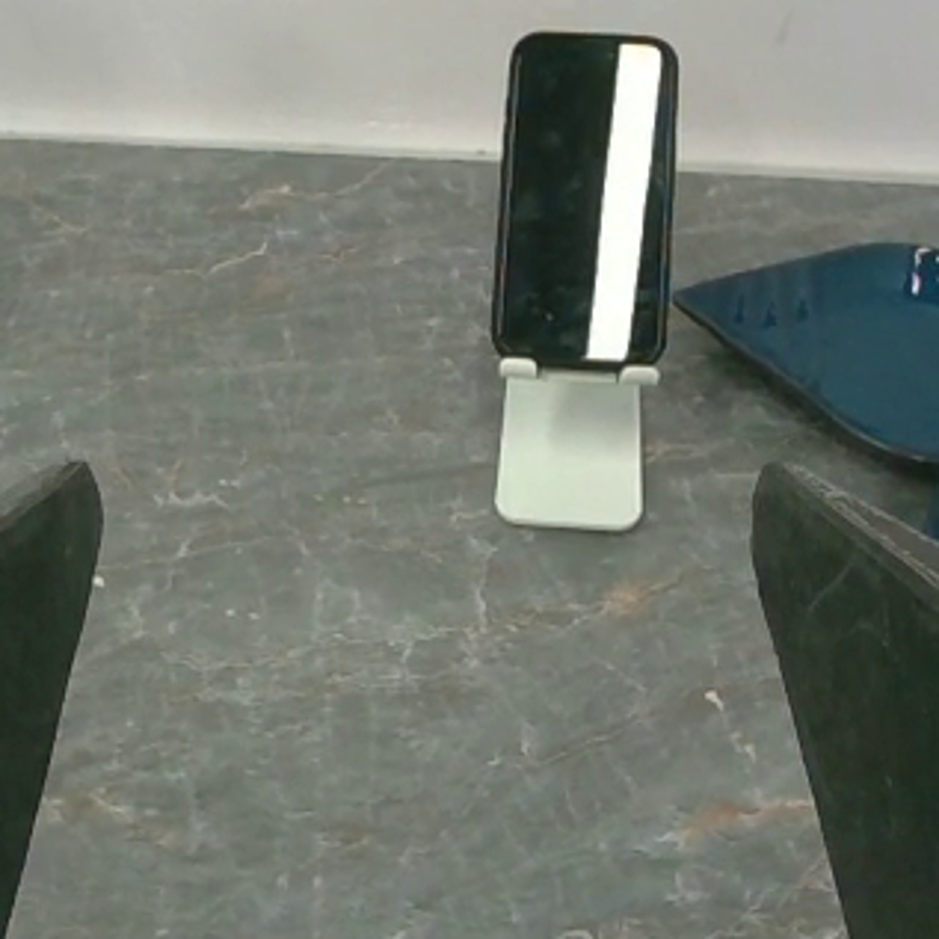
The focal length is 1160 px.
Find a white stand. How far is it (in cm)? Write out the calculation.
Location: (570, 422)
Edge pixels: (502, 440), (641, 450)
Size in pixels = sqrt((641 - 502)**2 + (450 - 440)**2) = 139 px
Real size ~ 6.6 cm
Distance = focal length * real size / size in pixels = 1160 * 6.6 / 139 = 55.1 cm
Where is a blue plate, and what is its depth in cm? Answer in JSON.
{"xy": [893, 333], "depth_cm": 58.8}
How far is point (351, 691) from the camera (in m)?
0.464
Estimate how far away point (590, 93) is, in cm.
51.0
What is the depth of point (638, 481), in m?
0.532
